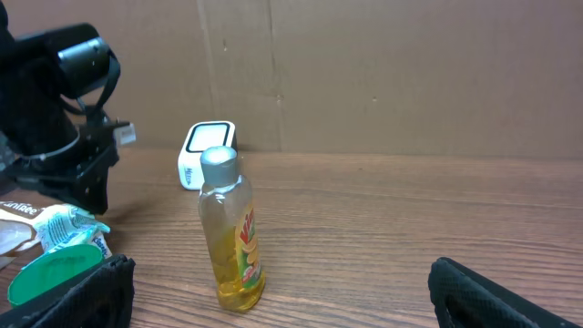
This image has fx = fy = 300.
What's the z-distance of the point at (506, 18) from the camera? about 46.7 centimetres
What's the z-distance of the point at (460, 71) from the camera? about 51.3 centimetres
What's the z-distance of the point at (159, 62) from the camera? about 63.5 centimetres
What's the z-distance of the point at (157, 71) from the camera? about 64.6 centimetres
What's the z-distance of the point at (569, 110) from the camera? about 49.9 centimetres
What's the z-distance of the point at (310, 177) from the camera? about 54.1 centimetres
